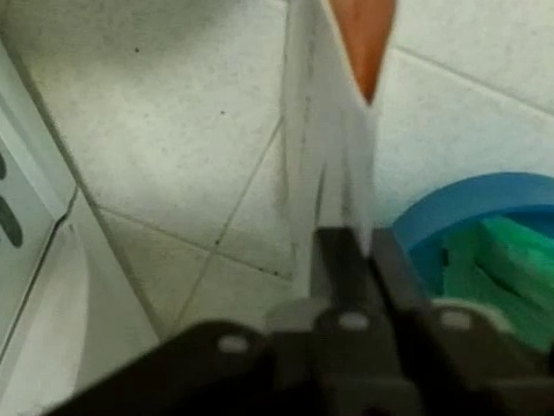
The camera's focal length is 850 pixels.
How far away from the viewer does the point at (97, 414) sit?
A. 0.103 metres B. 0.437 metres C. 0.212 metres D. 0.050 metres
A. 0.103 metres
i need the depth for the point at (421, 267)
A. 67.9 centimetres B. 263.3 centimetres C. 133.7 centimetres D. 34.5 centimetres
D. 34.5 centimetres
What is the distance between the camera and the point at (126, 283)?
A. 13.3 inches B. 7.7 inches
A. 13.3 inches
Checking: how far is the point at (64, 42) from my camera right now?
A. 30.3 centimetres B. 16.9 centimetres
A. 30.3 centimetres
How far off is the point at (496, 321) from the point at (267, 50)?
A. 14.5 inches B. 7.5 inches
B. 7.5 inches
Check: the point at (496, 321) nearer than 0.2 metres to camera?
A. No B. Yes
B. Yes
